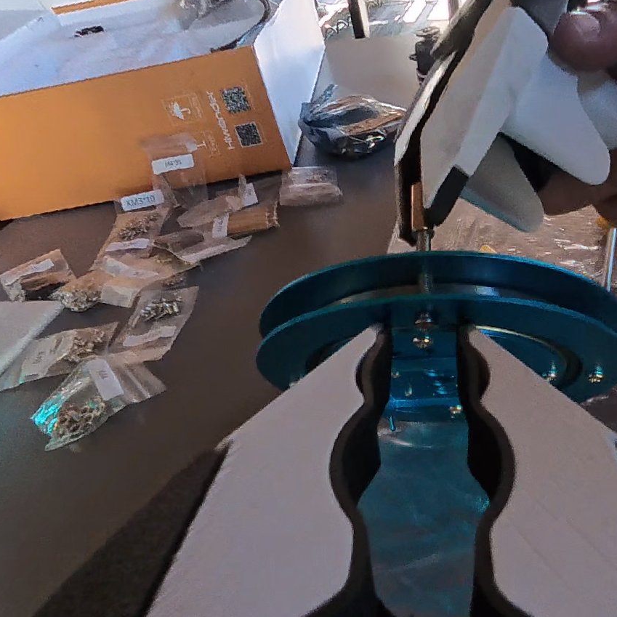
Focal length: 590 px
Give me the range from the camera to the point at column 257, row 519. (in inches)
3.2 inches
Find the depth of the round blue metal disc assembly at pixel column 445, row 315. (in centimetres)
14.2 centimetres
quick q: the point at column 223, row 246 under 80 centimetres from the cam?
yep
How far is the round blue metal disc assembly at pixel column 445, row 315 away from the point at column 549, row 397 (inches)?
1.9 inches
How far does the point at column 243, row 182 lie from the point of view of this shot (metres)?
0.459 metres
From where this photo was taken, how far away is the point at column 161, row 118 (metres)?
0.473 metres
